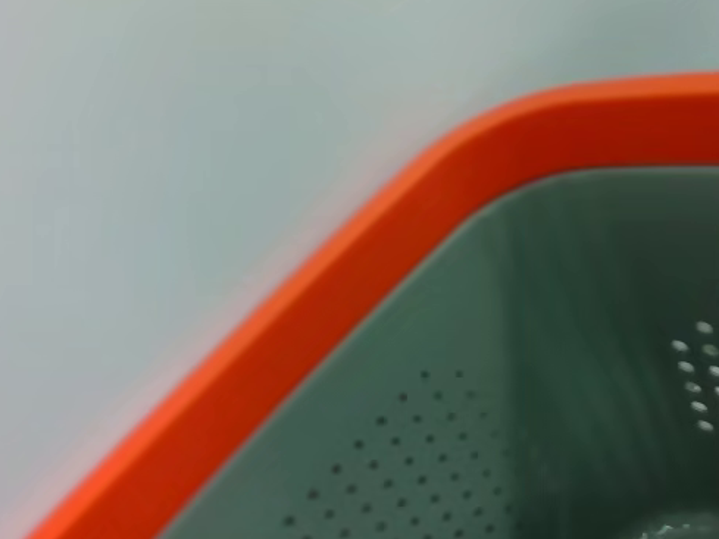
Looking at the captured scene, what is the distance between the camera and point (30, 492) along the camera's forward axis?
0.710ft

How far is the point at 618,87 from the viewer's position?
23.7cm

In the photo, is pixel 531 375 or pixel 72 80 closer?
pixel 72 80

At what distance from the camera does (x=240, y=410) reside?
0.784 feet

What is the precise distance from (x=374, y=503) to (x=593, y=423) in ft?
0.30

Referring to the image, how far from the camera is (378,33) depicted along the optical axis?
0.26 meters

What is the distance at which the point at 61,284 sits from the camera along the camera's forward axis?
0.699ft

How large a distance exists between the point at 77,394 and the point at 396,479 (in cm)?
10.9

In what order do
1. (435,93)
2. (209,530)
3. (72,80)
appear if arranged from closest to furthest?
1. (72,80)
2. (209,530)
3. (435,93)

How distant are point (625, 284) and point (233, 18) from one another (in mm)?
142

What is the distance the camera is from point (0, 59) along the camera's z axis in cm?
19.7

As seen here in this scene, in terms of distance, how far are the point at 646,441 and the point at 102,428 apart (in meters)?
0.20

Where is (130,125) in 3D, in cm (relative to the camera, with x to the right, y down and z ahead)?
(-5.5, -3.4, 21.7)

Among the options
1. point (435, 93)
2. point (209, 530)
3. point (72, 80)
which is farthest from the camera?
point (435, 93)

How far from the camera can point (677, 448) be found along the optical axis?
1.057 ft

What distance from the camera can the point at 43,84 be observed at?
0.20 metres

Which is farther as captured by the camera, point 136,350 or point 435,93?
point 435,93

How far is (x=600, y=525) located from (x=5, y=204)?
25.1 cm

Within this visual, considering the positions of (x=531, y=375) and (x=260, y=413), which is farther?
(x=531, y=375)

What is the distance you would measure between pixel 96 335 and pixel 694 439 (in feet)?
0.69

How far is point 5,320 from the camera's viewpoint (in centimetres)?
20.7

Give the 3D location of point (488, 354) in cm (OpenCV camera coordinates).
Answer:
(4.3, 2.8, 29.3)

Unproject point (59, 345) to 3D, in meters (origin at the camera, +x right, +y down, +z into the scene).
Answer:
(-0.071, 0.018, 0.215)
